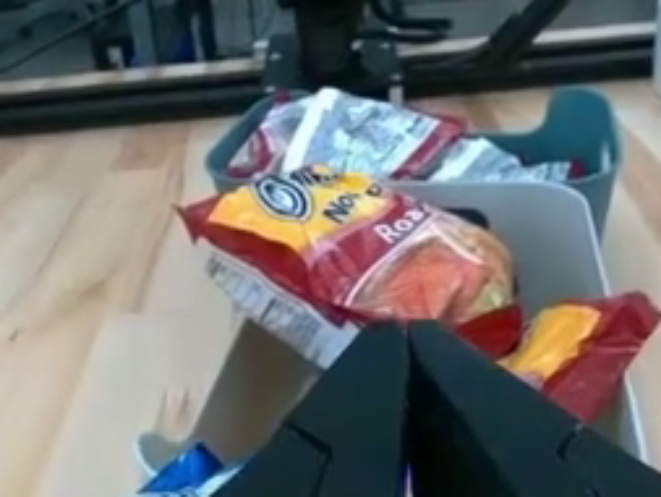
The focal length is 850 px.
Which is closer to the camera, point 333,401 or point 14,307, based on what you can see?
point 333,401

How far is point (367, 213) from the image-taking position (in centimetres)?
29.4

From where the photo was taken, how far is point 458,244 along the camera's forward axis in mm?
287

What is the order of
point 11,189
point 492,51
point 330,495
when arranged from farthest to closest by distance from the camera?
point 492,51 → point 11,189 → point 330,495

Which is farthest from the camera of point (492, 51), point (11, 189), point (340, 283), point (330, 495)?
point (492, 51)

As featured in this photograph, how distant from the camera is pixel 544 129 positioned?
0.49m

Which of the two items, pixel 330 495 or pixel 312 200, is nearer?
pixel 330 495

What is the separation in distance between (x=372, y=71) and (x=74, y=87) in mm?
293

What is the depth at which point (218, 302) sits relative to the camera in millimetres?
463

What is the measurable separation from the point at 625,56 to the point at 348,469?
0.74 m

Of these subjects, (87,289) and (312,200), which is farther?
(87,289)

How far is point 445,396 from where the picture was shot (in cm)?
8.3

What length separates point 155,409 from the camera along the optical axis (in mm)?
381

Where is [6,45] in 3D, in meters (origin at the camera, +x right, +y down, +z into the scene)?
(-1.579, -0.988, 4.057)

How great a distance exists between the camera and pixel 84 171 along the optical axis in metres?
0.66

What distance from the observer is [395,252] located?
0.919ft

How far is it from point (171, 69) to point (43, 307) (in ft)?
1.51

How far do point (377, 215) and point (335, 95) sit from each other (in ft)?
0.56

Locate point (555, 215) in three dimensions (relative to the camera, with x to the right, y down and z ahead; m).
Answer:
(0.094, -0.014, 0.353)

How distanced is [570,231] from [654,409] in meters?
0.08

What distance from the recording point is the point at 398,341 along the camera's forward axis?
9.9 centimetres

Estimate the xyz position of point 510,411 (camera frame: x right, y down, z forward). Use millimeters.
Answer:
(17, 15, 79)
